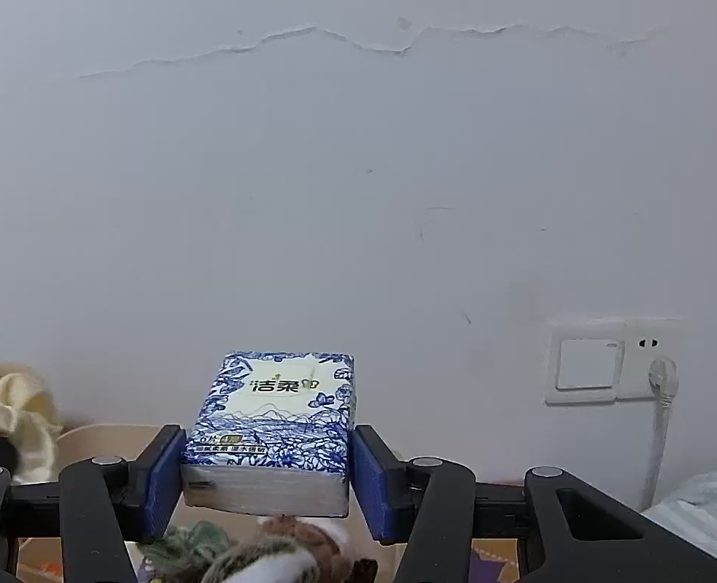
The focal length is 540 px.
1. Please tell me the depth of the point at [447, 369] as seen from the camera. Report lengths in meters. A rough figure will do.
Approximately 0.54 m.
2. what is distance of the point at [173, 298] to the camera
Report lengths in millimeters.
About 524 mm.
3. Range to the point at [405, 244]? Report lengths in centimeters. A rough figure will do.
I'd say 52 cm.
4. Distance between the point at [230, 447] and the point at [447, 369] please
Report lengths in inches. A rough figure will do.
They're about 17 in apart.
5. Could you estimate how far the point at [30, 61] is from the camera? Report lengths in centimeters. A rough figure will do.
Looks like 47 cm.
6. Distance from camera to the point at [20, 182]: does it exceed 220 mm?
yes
